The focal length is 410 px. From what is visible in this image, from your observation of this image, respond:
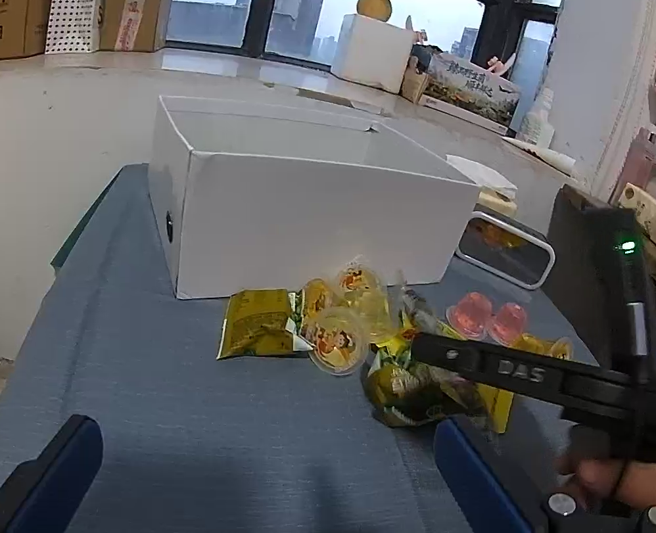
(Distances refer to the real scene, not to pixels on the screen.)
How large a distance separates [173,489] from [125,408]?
0.06 meters

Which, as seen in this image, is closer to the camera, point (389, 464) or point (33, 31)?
point (389, 464)

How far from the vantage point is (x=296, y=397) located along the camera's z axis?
25.0 centimetres

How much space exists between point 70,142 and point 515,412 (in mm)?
680

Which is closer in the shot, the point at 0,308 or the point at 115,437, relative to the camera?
the point at 115,437

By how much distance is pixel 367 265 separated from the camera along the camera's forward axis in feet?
1.21

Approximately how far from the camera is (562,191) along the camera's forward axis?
776 millimetres

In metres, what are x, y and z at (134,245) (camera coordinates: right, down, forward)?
(-0.175, -0.022, 0.339)

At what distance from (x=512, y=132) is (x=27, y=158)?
47.08 inches

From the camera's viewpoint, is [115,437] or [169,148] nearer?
[115,437]

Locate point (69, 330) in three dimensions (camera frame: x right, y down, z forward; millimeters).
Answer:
(-177, 42, 235)

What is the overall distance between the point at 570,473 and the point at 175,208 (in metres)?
0.31

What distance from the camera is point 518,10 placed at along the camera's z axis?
100.0 cm

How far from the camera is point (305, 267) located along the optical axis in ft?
1.10

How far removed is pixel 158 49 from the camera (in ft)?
2.64

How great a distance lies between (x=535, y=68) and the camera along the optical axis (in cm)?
99.0

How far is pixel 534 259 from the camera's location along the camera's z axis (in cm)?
48.3

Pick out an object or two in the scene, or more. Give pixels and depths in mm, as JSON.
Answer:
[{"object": "white box", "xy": [319, 214], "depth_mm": 310}, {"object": "green-yellow packet", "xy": [259, 323], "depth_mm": 272}]
